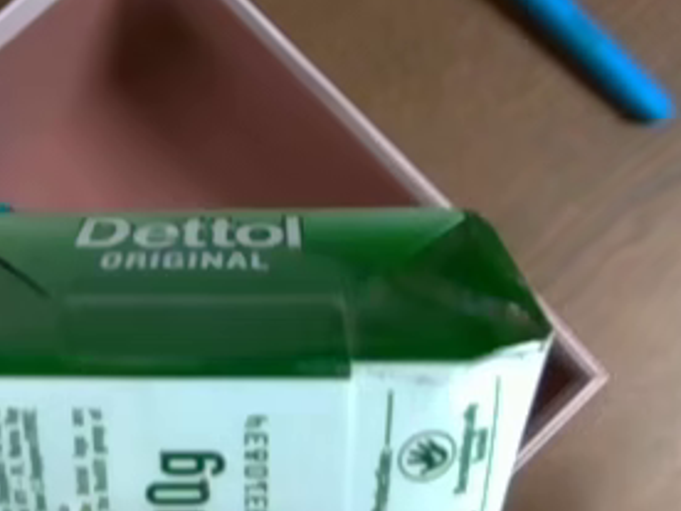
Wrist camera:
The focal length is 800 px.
**Would you say the surface at column 317, row 230 sits under 10 cm away from the camera? Answer in JSON.**
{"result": true}

**Would you say the surface at column 637, row 28 sits under 14 cm away from the camera? Answer in JSON.**
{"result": false}

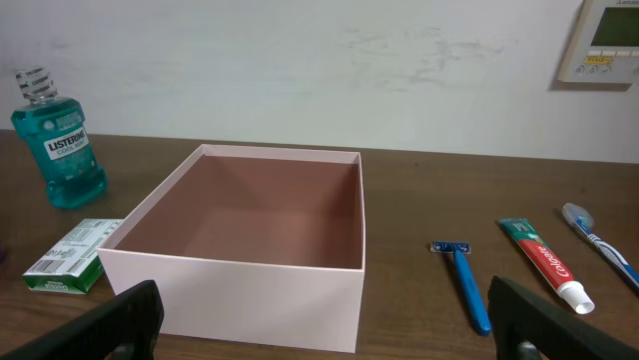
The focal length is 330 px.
**Would you say the surface at column 338, row 139 sits under 100 cm away from the camera? Answer in JSON.**
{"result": true}

**Would you say the surface at column 393, row 21 sits under 38 cm away from the camera? Answer in JSON.**
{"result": false}

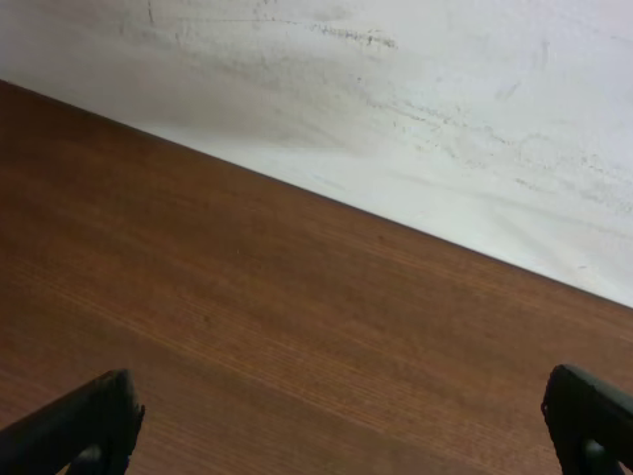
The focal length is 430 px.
**Would you say the surface at column 69, row 191 sits under 80 cm away from the camera? Answer in JSON.**
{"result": true}

**Would you say the surface at column 115, row 178 sits under 21 cm away from the camera? Answer in JSON.**
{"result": false}

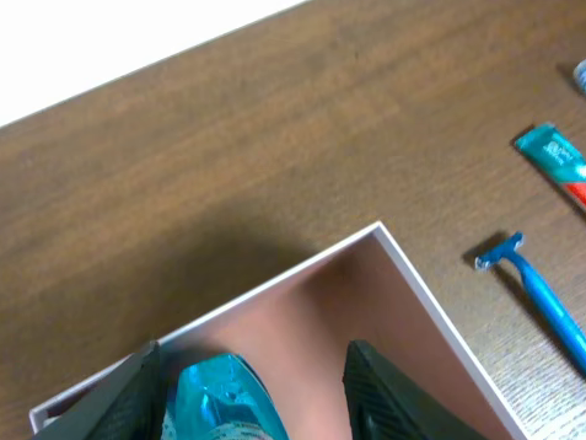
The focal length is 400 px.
**Would you say the surface at column 312, row 263 sits under 8.6 cm away from the camera? Answer in JSON.**
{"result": false}

**Would you say the surface at column 250, row 210 sits under 16 cm away from the camera? Answer in JSON.**
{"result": false}

